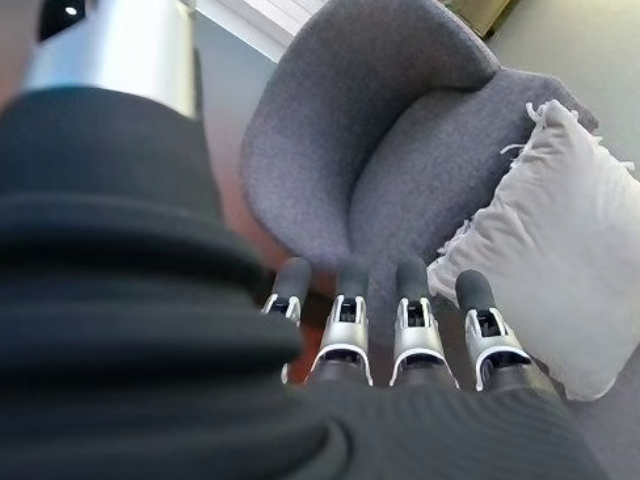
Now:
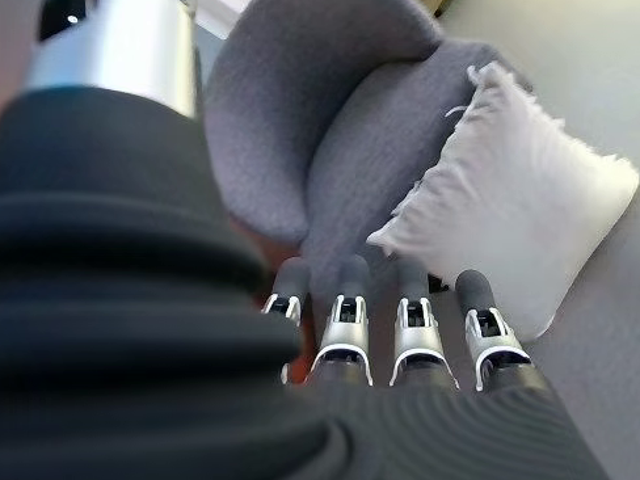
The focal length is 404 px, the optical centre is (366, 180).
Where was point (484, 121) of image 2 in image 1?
[544, 162]
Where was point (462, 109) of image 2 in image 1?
[518, 147]
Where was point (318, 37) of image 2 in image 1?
[367, 63]
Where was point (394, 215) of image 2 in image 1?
[440, 254]
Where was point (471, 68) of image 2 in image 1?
[530, 105]
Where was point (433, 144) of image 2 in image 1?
[485, 183]
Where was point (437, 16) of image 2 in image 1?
[489, 37]
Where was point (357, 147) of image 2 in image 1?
[402, 177]
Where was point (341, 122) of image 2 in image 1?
[387, 148]
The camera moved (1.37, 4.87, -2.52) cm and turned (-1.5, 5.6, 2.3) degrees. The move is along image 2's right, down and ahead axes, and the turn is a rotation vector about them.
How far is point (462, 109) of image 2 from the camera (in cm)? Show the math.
In image 1: (518, 147)
Lens distortion: small
Corrected for the turn = (518, 147) rotated by (1.5, -5.6, -2.3) degrees = (473, 132)
Disparity in y = 132 − 109 = 23 px
Pixels from centre = 132 − 180 = -48 px
Depth = (focal length × move down − pixels from centre × move ahead) / disparity = (404 × 4.87 − (-48) × (-2.52)) / 23 = (1967.48 − 120.96) / 23 = 1846.52 / 23 = 80.3 cm
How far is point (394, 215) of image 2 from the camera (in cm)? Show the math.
In image 1: (440, 254)
Lens distortion: small
Corrected for the turn = (440, 254) rotated by (1.5, -5.6, -2.3) degrees = (402, 240)
Disparity in y = 240 − 215 = 25 px
Pixels from centre = 240 − 180 = 60 px
Depth = (focal length × move down − pixels from centre × move ahead) / disparity = (404 × 4.87 − 60 × (-2.52)) / 25 = (1967.48 − (-151.2)) / 25 = 2118.68 / 25 = 84.7 cm
